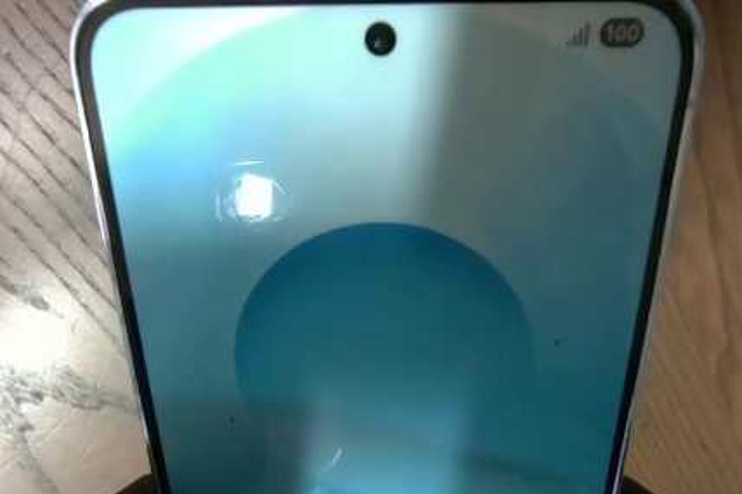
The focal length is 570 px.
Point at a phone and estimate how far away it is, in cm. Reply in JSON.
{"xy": [387, 167], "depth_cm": 6.7}
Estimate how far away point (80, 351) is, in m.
0.191
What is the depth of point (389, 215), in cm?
6.9
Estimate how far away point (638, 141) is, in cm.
6.5
